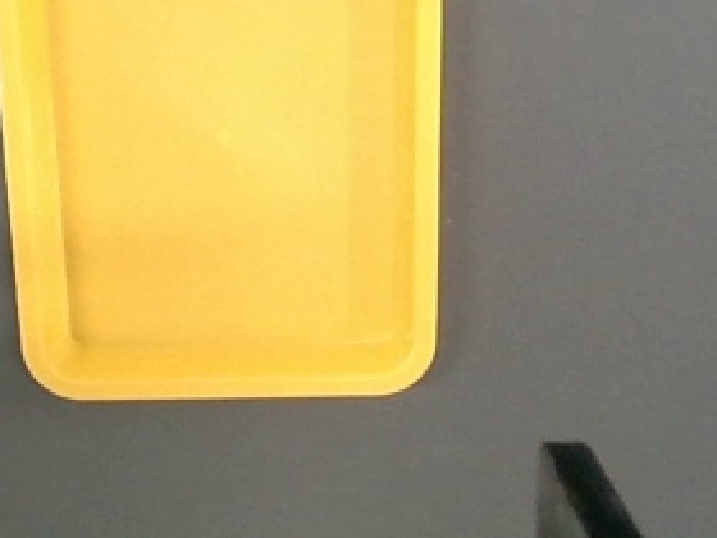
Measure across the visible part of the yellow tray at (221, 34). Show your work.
Actual span ≈ 26.6 cm
Edge pixels: (4, 135), (436, 129)
Apparent span = √((436 − 4)² + (135 − 129)²) = 432 px
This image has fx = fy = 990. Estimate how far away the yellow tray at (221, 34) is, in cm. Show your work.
Distance from the camera = focal length × actual span ÷ apparent span = 990 × 26.6 ÷ 432 = 61.0 cm
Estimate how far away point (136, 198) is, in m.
0.641
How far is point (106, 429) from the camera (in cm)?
68.0
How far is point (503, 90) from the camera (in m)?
0.629
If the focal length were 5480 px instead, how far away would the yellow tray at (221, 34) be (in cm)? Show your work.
Distance from the camera = focal length × actual span ÷ apparent span = 5480 × 26.6 ÷ 432 = 337.4 cm
